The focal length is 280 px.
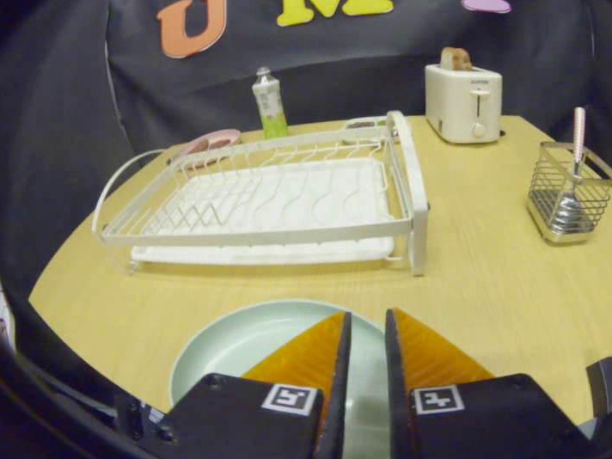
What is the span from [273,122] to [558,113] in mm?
932

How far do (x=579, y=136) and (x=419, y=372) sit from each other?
1.061 feet

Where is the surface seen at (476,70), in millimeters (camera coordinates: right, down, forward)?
(340, -389, 407)

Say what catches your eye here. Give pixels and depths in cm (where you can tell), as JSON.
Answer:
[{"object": "pink dish", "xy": [207, 143], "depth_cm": 78.0}, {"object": "table", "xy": [494, 284], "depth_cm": 22.2}, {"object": "tube", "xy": [269, 104], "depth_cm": 56.4}, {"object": "dish rack", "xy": [263, 203], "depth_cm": 41.9}, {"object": "wire basket", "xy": [571, 198]}, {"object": "spoon", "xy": [576, 156]}]

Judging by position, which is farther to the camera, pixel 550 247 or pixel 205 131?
pixel 205 131

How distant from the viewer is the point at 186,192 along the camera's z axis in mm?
504

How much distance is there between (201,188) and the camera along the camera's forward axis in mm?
507

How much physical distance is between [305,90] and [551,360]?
90.0cm

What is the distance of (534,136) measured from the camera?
49.9 cm

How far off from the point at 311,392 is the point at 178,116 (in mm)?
1064

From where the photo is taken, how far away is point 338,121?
0.763 meters

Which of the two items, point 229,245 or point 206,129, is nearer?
point 229,245

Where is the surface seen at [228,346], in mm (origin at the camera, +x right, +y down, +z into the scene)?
(-76, 119, 220)

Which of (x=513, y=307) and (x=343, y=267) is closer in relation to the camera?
(x=513, y=307)

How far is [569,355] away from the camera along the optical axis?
4.97 inches

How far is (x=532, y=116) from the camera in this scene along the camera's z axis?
612 mm

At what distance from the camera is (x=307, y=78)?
0.725 metres

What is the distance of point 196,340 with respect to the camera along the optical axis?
21.0 cm
